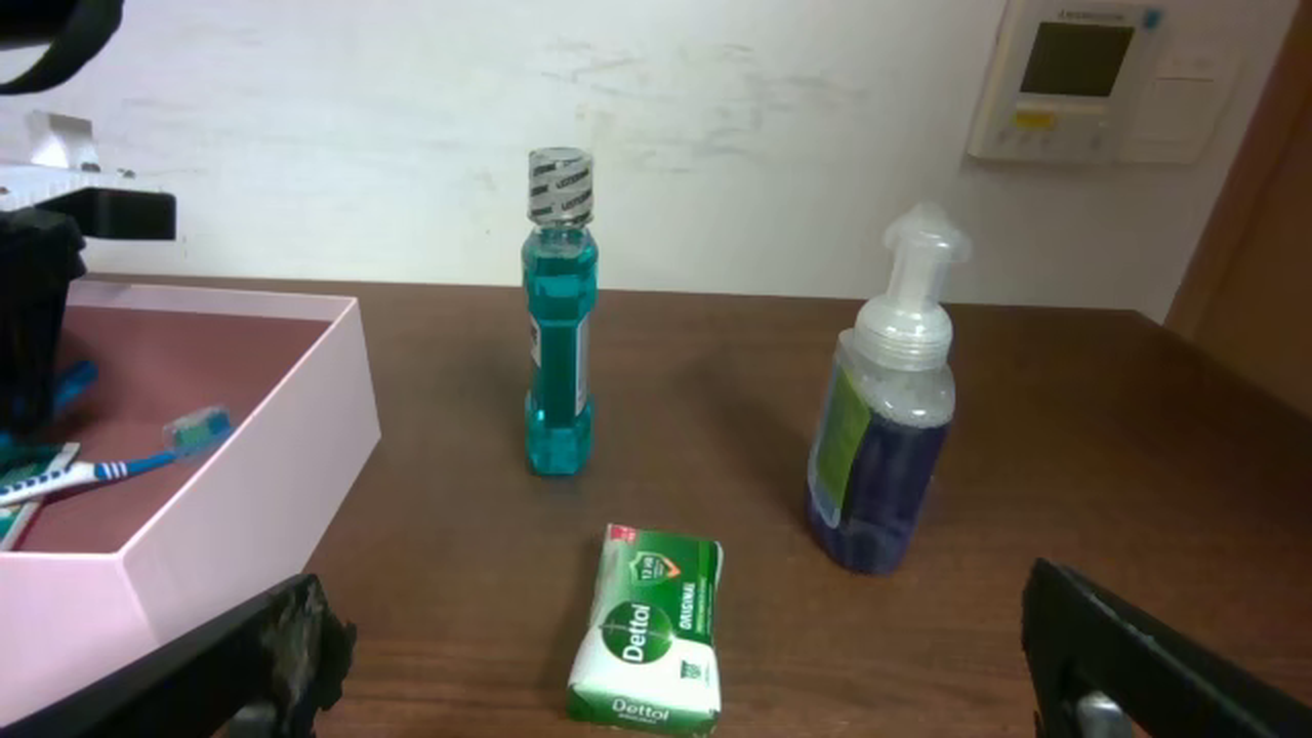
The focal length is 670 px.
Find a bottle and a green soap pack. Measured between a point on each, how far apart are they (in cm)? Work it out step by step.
Bottle: pixel (890, 402), depth ≈ 29.4 cm
Green soap pack: pixel (644, 677), depth ≈ 24.3 cm
Gap in the image plane ≈ 14.6 cm
Depth gap = 29.4 - 24.3 = 5.1 cm
Distance = √(gap in the image plane² + depth gap²) = √(14.6² + 5.1²) = 15.5 cm
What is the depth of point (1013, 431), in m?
0.462
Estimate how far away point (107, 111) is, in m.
0.529
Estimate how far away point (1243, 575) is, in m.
0.352
